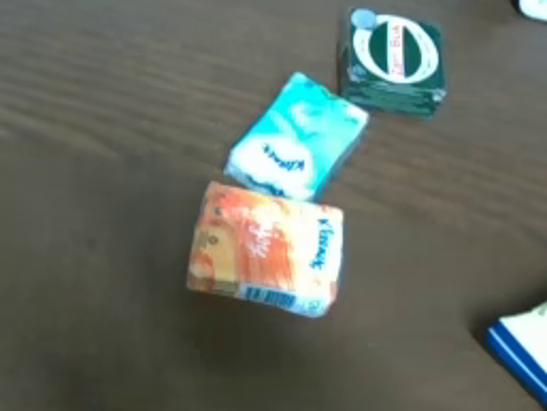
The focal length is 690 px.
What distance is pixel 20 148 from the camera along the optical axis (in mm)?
377

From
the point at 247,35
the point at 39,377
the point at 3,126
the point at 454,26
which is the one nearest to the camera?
the point at 39,377

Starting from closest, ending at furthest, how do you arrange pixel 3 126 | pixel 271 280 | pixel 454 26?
pixel 271 280 → pixel 3 126 → pixel 454 26

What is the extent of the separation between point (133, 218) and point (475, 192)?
0.682 feet

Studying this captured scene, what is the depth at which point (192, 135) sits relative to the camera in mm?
406

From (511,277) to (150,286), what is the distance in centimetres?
20.7

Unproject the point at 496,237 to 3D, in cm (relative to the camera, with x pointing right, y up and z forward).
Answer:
(13.2, -2.0, 41.4)

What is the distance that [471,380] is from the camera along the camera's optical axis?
14.18 inches

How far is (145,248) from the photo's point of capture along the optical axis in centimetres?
36.0

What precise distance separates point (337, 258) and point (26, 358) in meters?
0.16

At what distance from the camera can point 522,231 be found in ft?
1.38

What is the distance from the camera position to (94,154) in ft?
1.26

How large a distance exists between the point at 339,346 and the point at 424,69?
186 mm

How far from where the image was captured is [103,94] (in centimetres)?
40.7

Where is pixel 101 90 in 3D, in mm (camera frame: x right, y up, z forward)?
(-101, 66, 409)

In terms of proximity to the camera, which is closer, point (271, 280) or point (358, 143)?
point (271, 280)

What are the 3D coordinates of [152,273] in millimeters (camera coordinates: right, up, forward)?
(-63, -36, 353)

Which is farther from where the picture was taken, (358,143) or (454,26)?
(454,26)

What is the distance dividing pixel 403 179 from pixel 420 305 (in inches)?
3.26

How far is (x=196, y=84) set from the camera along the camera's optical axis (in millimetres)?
426

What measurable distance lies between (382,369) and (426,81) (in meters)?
0.18

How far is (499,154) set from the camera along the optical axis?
0.45 m

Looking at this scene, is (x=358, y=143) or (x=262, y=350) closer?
(x=262, y=350)
